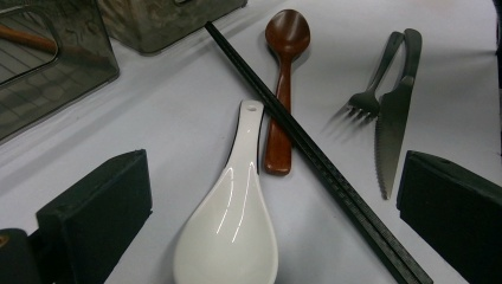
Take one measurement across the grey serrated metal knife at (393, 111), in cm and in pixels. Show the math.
True size ≈ 2.1 cm
Opposite edges: (380, 109), (408, 115)
Size in pixels = √((408 − 380)² + (115 − 109)²) = 29 px
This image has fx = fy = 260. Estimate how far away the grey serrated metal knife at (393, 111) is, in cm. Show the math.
Distance from the camera = focal length × true size ÷ size in pixels = 260 × 2.1 ÷ 29 = 18.8 cm
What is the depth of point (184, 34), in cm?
23.1
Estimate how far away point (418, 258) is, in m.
0.129
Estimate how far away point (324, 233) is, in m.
0.133
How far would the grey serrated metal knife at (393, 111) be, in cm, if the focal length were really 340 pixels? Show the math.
Distance from the camera = focal length × true size ÷ size in pixels = 340 × 2.1 ÷ 29 = 24.6 cm
